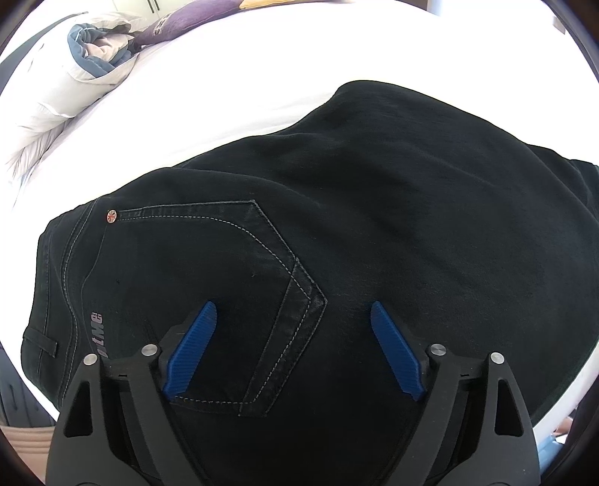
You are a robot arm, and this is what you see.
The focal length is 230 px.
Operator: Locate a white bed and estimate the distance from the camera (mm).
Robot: (231, 101), 269 millimetres
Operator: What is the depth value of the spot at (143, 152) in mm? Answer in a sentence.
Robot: As far as I can tell, the spot at (143, 152) is 262 millimetres from the camera.
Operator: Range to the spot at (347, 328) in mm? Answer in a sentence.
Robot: The estimated depth of the spot at (347, 328) from the camera is 113 millimetres.
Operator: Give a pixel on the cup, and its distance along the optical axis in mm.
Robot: I can't spot any cup.
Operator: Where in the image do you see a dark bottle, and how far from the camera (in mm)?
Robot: I can't tell, because I don't see any dark bottle.
